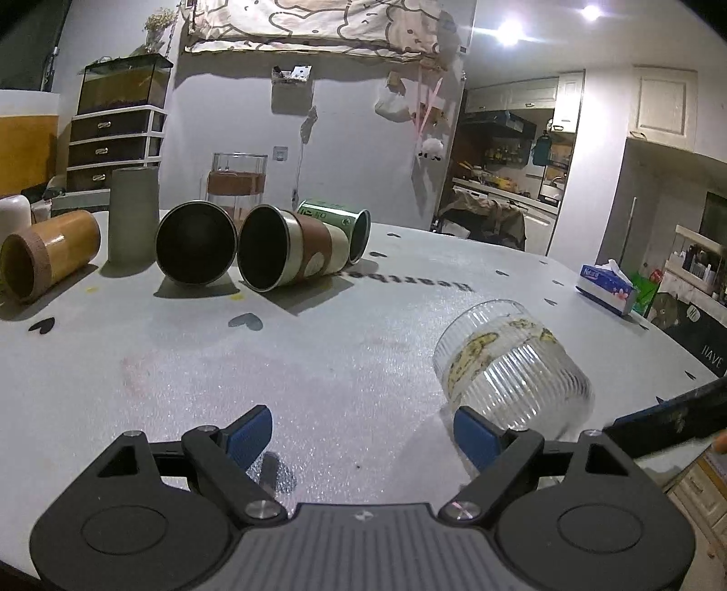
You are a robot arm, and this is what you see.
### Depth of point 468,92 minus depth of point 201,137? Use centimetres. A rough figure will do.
184

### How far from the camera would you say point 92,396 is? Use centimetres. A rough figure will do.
15

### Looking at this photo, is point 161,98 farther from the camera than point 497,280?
Yes.

